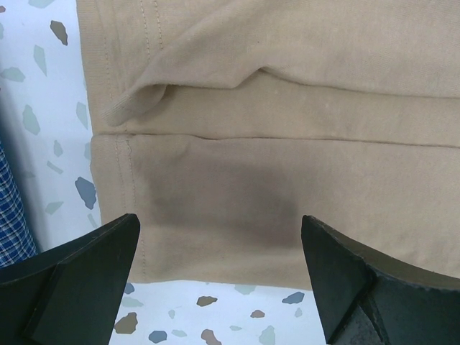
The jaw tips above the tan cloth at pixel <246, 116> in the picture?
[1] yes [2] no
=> 2
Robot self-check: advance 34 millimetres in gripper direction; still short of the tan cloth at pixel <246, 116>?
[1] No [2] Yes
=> 2
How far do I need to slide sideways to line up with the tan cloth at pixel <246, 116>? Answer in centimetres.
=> 1.5 centimetres to the right
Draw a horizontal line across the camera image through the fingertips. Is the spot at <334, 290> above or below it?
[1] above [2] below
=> 2
